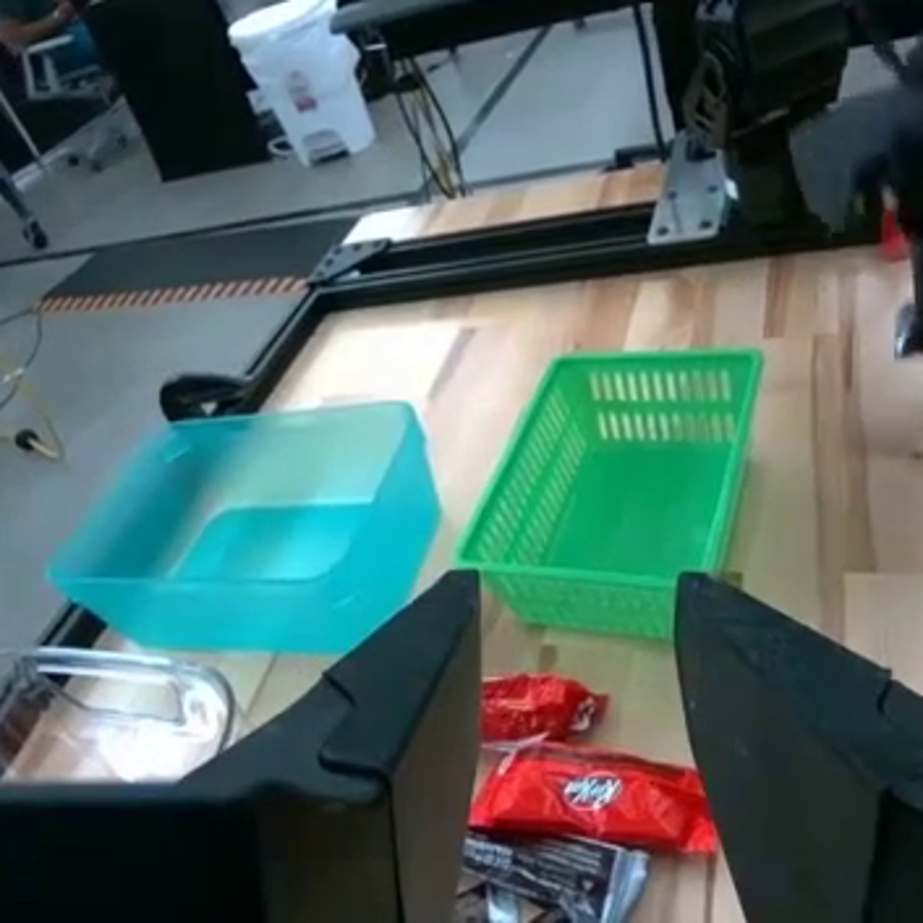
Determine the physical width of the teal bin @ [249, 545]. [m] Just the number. 0.200
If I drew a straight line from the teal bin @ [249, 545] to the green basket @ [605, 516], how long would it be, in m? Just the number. 0.218
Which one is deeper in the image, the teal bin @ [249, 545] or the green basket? teal bin
